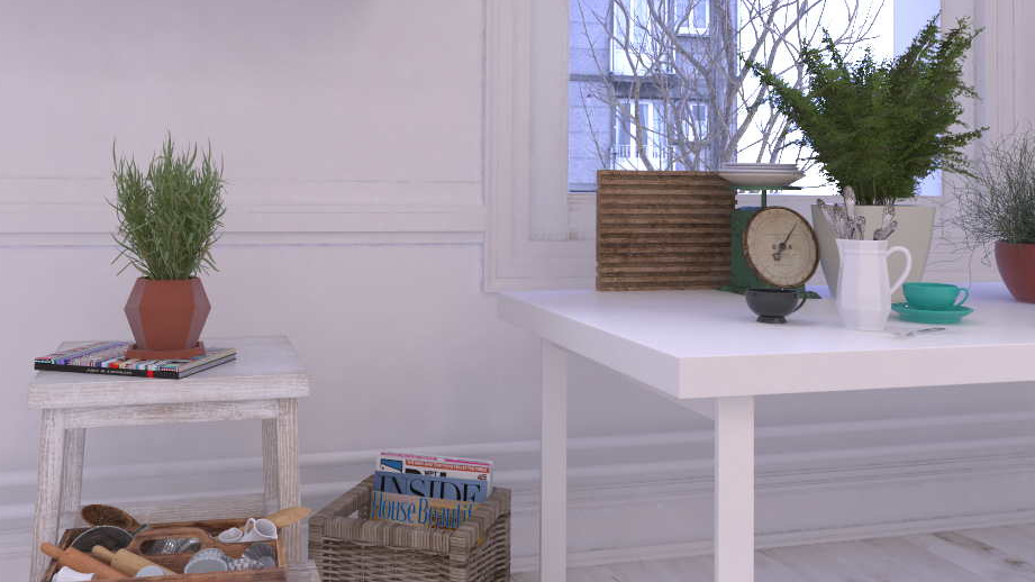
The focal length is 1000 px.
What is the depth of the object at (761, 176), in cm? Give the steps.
Edges: (719, 175), (804, 175)
Physical size ≈ 16.4 cm
Size in pixels = 804 − 719 = 85 px
Depth = focal length × physical size / size in pixels = 1000 × 16.4 / 85 = 192.9 cm
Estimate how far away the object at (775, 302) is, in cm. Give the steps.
Edges: (744, 298), (806, 296)
Physical size ≈ 9.4 cm
Size in pixels = √((806 − 744)² + (298 − 296)²) = 62 px
Depth = focal length × physical size / size in pixels = 1000 × 9.4 / 62 = 151.6 cm
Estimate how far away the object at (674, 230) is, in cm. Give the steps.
Edges: (596, 230), (730, 230)
Physical size ≈ 26.7 cm
Size in pixels = 730 − 596 = 134 px
Depth = focal length × physical size / size in pixels = 1000 × 26.7 / 134 = 199.3 cm
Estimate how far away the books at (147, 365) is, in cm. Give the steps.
Edges: (39, 369), (235, 350)
Physical size ≈ 31.0 cm
Size in pixels = √((235 − 39)² + (369 − 350)²) = 197 px
Depth = focal length × physical size / size in pixels = 1000 × 31.0 / 197 = 157.4 cm
